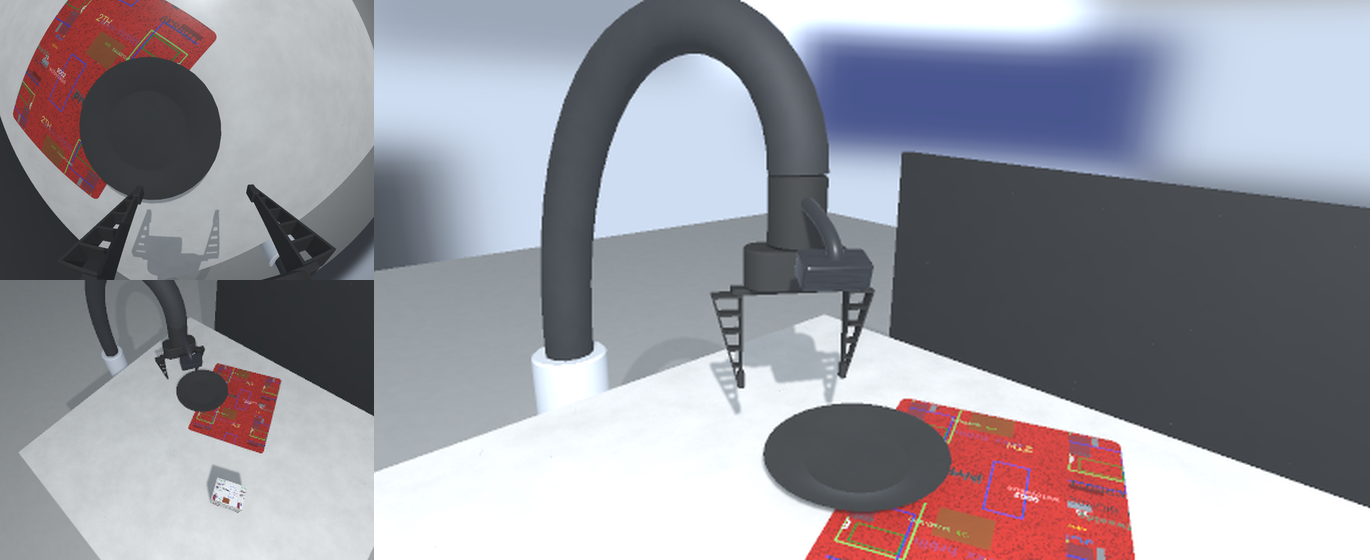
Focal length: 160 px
Question: How far away does the plate near (150, 127) sit from the point where this was shot?
Options: 0.114m | 0.383m | 0.209m
Answer: 0.209m

Question: what is distance of point (292, 49) to the camera
Options: 0.188m | 0.068m | 0.313m | 0.113m
Answer: 0.188m

Question: What's the range from the camera to point (326, 95)?
Options: 0.206m | 0.366m | 0.116m
Answer: 0.206m

Question: Depth reading at point (355, 146)?
Options: 0.234m | 0.428m
Answer: 0.234m

Question: Now find how far point (292, 49) is from point (266, 45).
Options: 0.025m | 0.049m
Answer: 0.049m

Question: nearer the camera? point (312, 185) or point (266, 45)
Options: point (312, 185) | point (266, 45)
Answer: point (266, 45)

